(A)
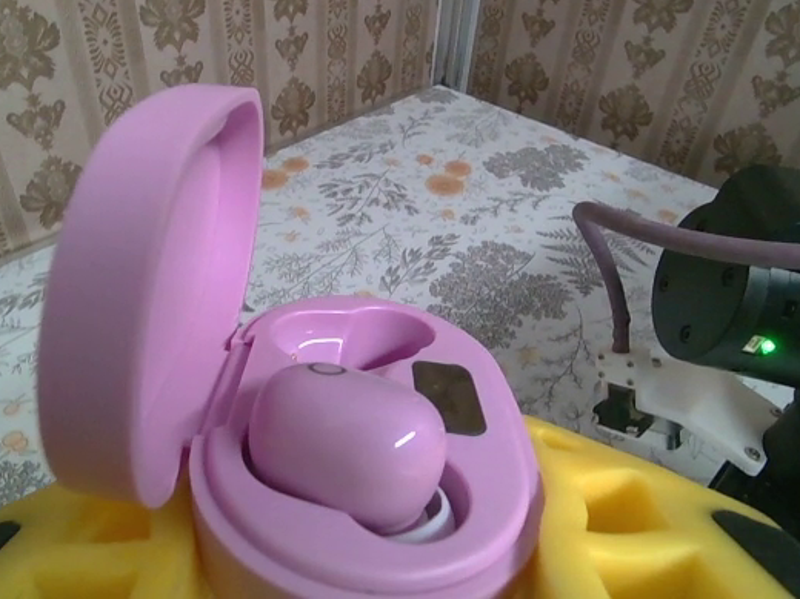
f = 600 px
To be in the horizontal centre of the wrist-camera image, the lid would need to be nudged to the right.
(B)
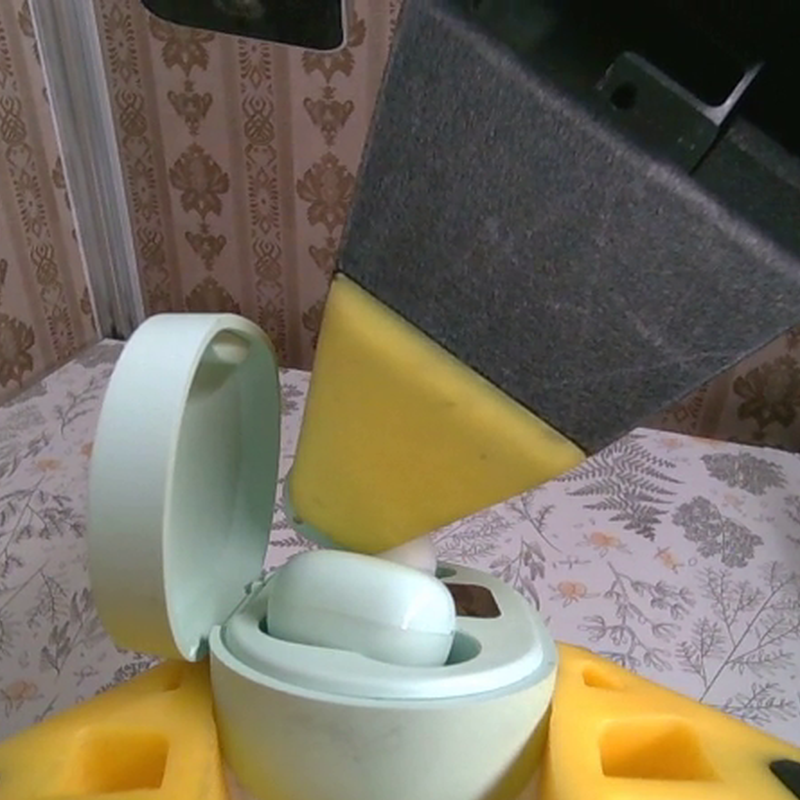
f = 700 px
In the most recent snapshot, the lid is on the left.
